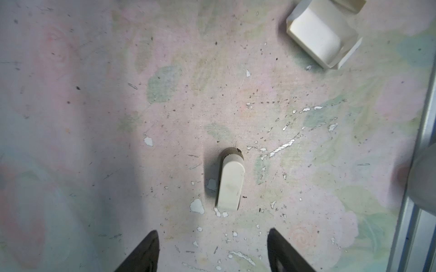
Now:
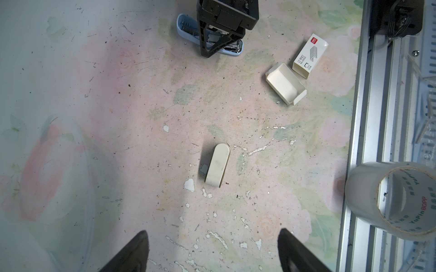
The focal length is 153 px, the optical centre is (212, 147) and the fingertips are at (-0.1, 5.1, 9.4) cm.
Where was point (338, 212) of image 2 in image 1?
[396, 207]
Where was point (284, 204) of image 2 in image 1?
[322, 209]
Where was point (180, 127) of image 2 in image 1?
[167, 135]
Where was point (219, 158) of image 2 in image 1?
[232, 181]
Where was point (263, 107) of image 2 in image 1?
[285, 80]
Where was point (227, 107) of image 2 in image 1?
[229, 92]
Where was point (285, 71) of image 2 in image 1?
[320, 7]
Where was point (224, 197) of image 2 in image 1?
[243, 213]
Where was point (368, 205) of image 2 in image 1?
out of view
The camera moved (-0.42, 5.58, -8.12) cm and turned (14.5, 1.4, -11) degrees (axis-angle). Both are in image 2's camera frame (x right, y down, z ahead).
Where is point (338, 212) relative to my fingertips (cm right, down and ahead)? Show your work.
Match in image 1: (396, 207)
Lens distortion: small
With the camera's turn undone = (396, 207) rotated by (-14.5, -1.4, 11) degrees = (398, 297)
Disparity in y = 297 - 212 = 85 px
Pixels from centre = 297 - 147 = 150 px
Depth = (focal length × move down - pixels from centre × move ahead) / disparity = (153 × 5.58 - 150 × (-8.12)) / 85 = (853.74 - (-1218)) / 85 = 2071.74 / 85 = 24.4 cm
Right of the camera ≈ 20.3 cm
Down from the camera ≈ 9.5 cm
From the fingertips = (right, down, depth) - fingertips = (20.3, 9.5, 24.4) - (-0.1, 5.1, 9.4) = (20.4, 4.4, 15.0) cm
Between the fingers? no
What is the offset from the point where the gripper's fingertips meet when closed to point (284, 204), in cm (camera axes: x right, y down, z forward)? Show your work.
Match in image 1: (322, 209)
Lens distortion: small
With the camera's turn undone = (322, 209) rotated by (-14.5, -1.4, 11) degrees = (315, 283)
Disparity in y = 283 - 204 = 79 px
Pixels from centre = 283 - 147 = 136 px
Depth = (focal length × move down - pixels from centre × move ahead) / disparity = (153 × 5.58 - 136 × (-8.12)) / 79 = (853.74 - (-1104.32)) / 79 = 1958.06 / 79 = 24.8 cm
Right of the camera ≈ 11.6 cm
Down from the camera ≈ 8.4 cm
From the fingertips = (right, down, depth) - fingertips = (11.6, 8.4, 24.8) - (-0.1, 5.1, 9.4) = (11.7, 3.3, 15.4) cm
Between the fingers? no
